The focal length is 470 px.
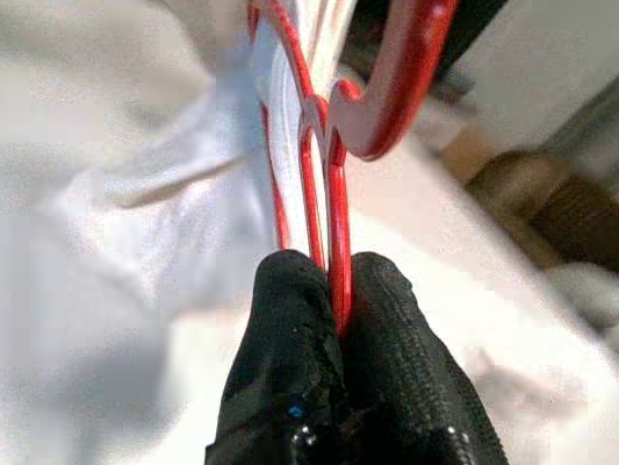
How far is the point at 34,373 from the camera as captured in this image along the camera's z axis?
0.609 ft

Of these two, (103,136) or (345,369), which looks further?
(103,136)

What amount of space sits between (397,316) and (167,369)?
0.577ft

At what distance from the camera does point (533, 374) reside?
0.416m

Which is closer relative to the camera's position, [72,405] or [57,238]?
[72,405]

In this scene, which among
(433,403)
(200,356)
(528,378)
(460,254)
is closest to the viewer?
(433,403)

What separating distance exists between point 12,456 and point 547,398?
387 millimetres

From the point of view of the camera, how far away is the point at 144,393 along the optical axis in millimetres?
205

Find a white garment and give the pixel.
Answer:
(152, 178)

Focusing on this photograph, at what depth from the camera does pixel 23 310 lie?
0.201m

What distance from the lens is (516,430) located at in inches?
13.55

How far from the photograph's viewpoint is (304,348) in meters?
0.064

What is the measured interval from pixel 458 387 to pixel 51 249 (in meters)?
0.221

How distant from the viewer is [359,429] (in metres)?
0.063

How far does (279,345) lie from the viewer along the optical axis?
0.064 meters

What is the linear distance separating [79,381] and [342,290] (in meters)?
0.162

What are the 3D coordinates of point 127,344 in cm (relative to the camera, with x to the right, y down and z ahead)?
(-8.5, 5.2, 21.6)

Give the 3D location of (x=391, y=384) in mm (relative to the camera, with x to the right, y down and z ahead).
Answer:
(11, 20, 63)

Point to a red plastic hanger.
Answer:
[328, 130]
